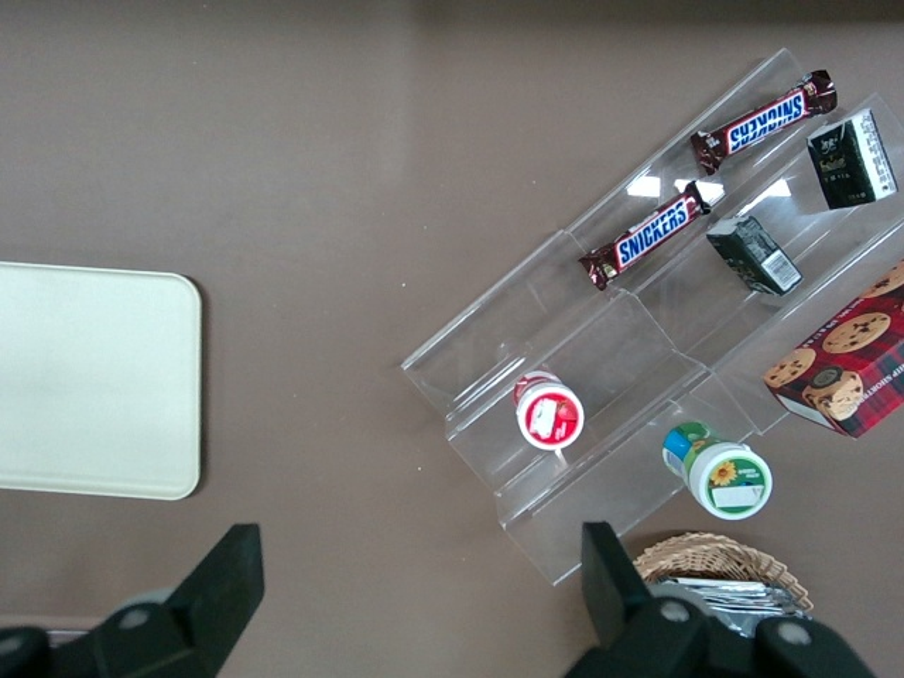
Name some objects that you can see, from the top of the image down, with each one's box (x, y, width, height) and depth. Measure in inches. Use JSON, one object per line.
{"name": "clear plastic tray", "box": [403, 51, 501, 531], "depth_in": 23.5}
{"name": "chocolate candy bar", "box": [579, 182, 131, 108], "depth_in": 20.9}
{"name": "chocolate candy bar", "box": [706, 216, 96, 79], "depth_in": 19.0}
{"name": "white red round container", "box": [513, 370, 72, 81], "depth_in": 16.0}
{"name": "white green round container", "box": [662, 422, 111, 98], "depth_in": 14.9}
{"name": "wicker basket", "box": [634, 533, 180, 77], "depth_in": 23.3}

